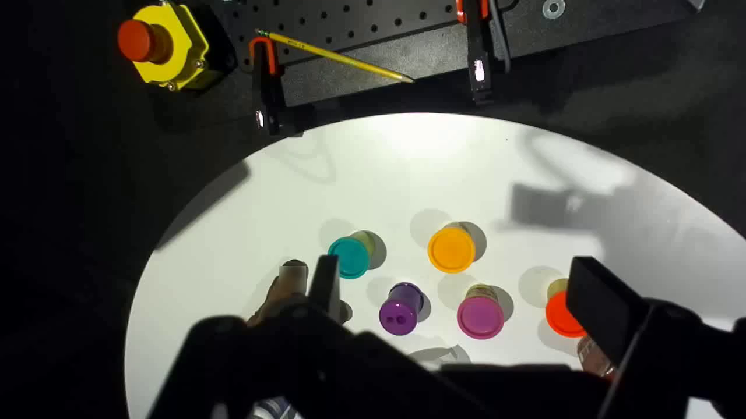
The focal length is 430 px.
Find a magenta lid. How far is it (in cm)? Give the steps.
Pixel: (480, 318)
Endpoints: (457, 318), (503, 318)
Size in pixels = 503 - 457 = 46 px
Physical size ≈ 5.0 cm
Depth = focal length · physical size / size in pixels = 430 · 5.0 / 46 = 46.7 cm
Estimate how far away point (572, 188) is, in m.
0.466
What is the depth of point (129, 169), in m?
1.504
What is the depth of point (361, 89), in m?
0.469
